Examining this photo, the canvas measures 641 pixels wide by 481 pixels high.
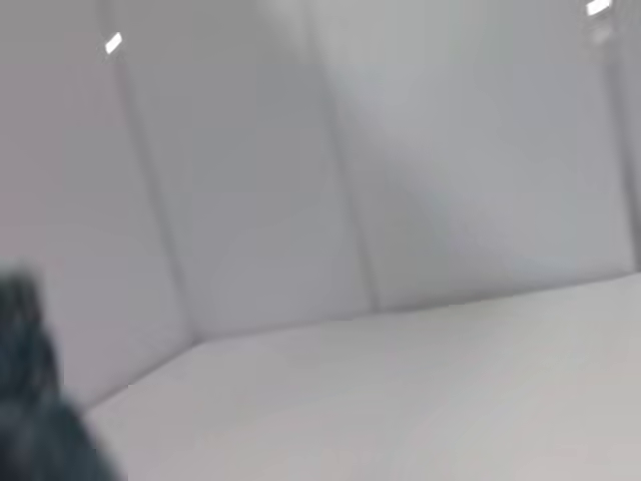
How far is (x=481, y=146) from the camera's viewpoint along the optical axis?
2.508ft

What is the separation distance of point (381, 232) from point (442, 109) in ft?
0.629

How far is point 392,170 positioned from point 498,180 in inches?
5.51

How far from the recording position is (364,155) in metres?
0.832

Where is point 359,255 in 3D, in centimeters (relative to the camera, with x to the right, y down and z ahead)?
(4.6, 1.9, 88.1)

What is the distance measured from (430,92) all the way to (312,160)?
192 mm

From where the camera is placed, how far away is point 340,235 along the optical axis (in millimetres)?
888

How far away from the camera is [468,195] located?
0.791m

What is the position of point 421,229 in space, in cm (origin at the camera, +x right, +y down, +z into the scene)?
(13.0, -1.7, 83.5)

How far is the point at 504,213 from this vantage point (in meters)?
0.781

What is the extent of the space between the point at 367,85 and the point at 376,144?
7.8 cm

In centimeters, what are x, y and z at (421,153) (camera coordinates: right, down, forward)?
(12.4, -11.6, 79.9)

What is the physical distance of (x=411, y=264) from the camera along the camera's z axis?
85.5 cm

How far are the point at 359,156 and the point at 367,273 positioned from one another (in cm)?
17.2

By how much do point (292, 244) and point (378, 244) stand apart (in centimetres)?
13.7

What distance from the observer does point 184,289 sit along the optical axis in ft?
3.326

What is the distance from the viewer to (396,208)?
840mm

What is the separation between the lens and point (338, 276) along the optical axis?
2.969 feet
